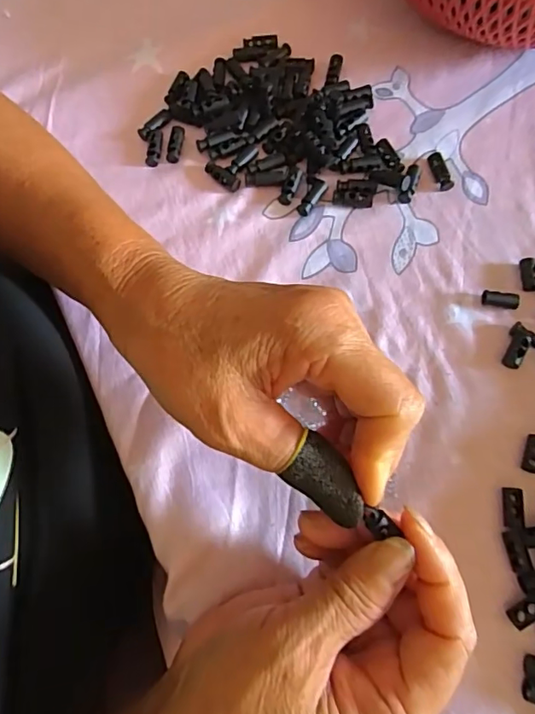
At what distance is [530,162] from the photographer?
0.34 meters

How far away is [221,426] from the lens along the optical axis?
192 mm

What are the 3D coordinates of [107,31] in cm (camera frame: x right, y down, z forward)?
(-11.9, -24.3, 37.9)

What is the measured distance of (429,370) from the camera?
0.30m

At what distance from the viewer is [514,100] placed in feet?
1.15

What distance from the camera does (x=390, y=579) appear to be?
202 millimetres

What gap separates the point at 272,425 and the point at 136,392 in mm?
121

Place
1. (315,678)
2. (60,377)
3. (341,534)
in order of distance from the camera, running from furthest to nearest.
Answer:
1. (60,377)
2. (341,534)
3. (315,678)

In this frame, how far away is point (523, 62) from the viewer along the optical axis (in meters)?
0.36

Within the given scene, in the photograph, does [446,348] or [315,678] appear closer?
[315,678]

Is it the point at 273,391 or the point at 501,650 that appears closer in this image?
the point at 273,391

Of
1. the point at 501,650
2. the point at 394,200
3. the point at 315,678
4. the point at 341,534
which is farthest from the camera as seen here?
the point at 394,200

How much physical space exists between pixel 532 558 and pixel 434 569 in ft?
0.31

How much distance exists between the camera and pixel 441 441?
0.28 meters

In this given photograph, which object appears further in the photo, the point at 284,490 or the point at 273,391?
the point at 284,490

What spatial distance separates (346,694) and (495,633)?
98mm

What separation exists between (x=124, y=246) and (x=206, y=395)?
0.254 feet

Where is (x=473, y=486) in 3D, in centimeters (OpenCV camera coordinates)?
(10.3, 6.4, 27.7)

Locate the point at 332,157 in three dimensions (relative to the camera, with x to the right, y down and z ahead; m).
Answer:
(0.040, -0.125, 0.330)

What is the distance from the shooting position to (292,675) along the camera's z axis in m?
0.19

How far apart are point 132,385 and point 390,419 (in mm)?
160

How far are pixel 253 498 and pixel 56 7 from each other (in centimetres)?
39.0

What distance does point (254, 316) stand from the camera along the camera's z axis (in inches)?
7.52
